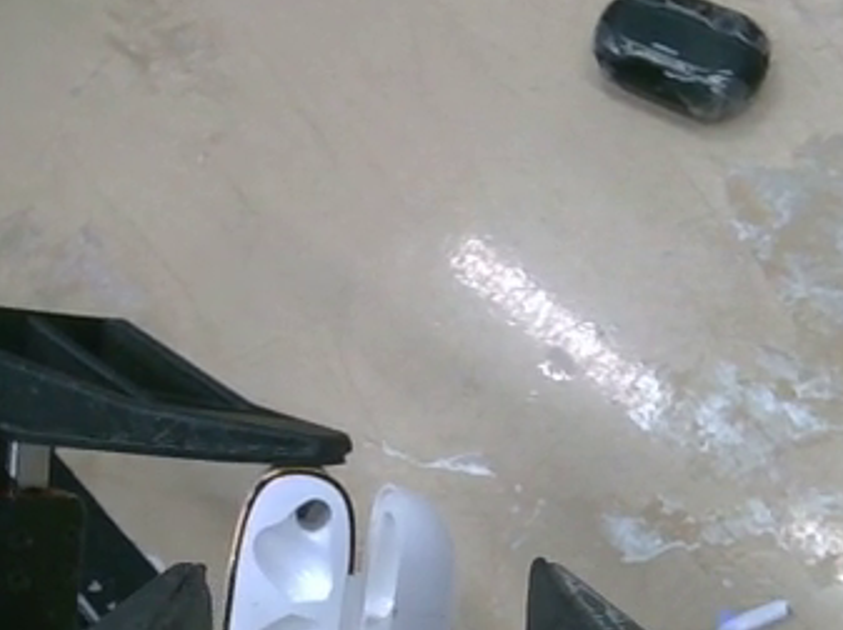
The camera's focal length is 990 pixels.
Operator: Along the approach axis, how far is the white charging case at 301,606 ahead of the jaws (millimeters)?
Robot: 17
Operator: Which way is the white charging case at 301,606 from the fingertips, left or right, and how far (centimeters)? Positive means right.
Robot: -1.3
